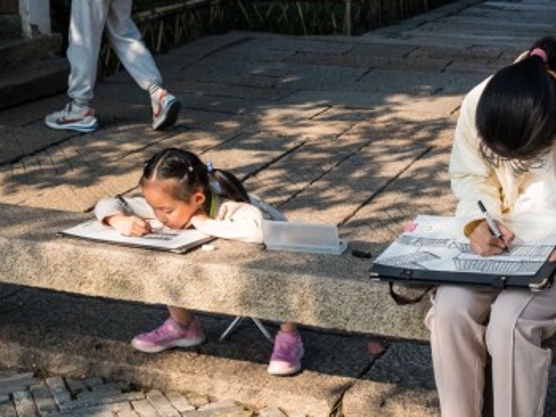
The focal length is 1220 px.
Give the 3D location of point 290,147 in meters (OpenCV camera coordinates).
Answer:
(0.08, -0.36, 7.21)

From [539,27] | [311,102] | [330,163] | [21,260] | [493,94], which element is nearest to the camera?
[493,94]

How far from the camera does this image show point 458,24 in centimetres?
1334

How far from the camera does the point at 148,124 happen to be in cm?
788

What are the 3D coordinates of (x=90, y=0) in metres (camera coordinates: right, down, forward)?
(-1.12, -1.24, 7.37)

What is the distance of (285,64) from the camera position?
32.9 ft

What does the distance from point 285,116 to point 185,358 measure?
4.10 metres

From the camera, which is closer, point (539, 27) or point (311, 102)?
point (311, 102)

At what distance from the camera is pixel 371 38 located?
38.1 ft

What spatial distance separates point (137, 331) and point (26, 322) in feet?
1.39

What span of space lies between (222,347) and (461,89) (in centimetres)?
523

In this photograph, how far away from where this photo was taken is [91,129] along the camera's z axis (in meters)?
7.62

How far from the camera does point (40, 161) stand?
22.7 feet

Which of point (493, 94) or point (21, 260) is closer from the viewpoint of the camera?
point (493, 94)

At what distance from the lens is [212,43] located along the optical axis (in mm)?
10810

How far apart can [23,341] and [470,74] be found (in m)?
6.16

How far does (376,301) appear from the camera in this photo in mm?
3325

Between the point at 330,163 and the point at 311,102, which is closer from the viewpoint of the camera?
the point at 330,163

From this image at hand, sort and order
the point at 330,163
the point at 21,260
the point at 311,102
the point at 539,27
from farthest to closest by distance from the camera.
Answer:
the point at 539,27 > the point at 311,102 > the point at 330,163 > the point at 21,260

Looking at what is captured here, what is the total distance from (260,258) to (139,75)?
13.8 ft

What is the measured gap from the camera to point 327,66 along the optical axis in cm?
1003

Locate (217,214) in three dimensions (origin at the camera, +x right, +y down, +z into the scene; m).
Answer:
(-0.20, 0.02, 3.96)

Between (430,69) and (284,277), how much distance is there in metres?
6.78
